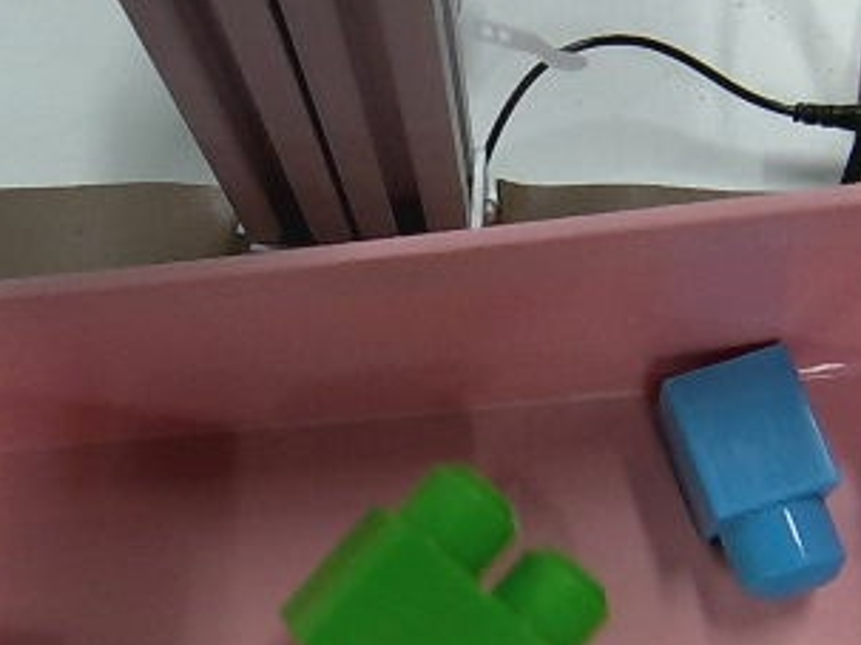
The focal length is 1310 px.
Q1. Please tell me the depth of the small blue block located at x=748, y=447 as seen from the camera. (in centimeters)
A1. 32.2

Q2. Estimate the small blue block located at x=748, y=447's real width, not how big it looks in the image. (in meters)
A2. 0.035

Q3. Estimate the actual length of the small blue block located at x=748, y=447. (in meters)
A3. 0.059

